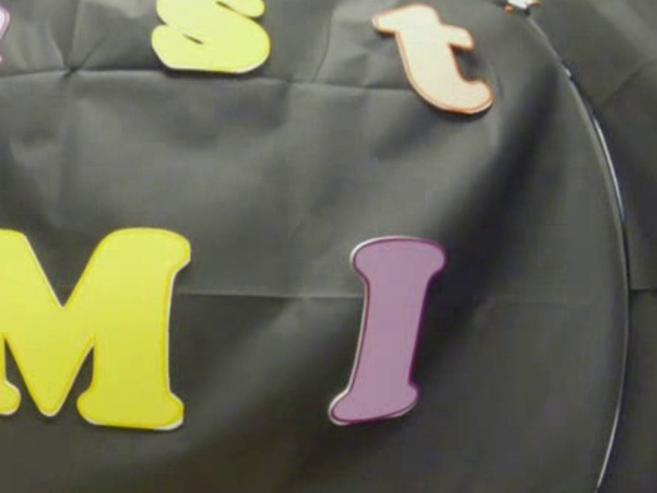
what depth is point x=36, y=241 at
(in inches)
22.3 in.
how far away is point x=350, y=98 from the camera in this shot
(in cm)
79.1 cm.
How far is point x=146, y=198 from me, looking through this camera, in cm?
63.3 cm.
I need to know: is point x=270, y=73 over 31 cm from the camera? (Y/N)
Y.
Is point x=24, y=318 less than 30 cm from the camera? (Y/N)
N.
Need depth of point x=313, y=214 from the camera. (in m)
0.707 m.
